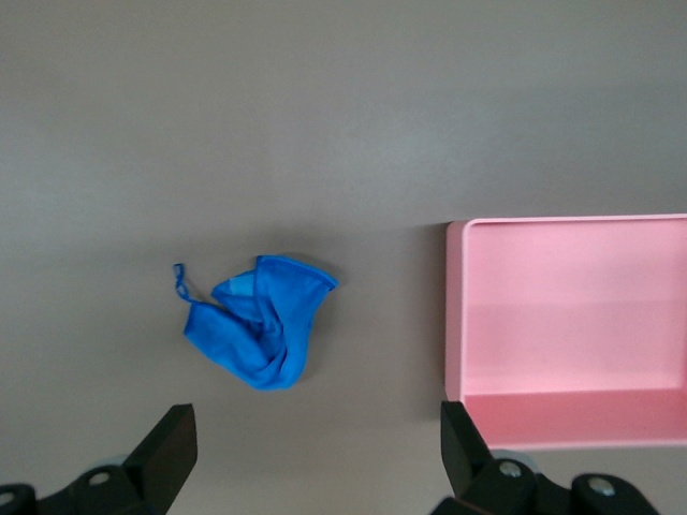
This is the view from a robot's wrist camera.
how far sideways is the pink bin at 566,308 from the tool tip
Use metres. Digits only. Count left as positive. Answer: -0.28
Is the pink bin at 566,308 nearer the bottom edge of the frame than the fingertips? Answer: no
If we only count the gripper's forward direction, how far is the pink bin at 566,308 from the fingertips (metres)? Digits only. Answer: 0.34
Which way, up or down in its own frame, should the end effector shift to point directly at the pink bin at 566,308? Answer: down
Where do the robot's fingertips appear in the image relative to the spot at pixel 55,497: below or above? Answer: above
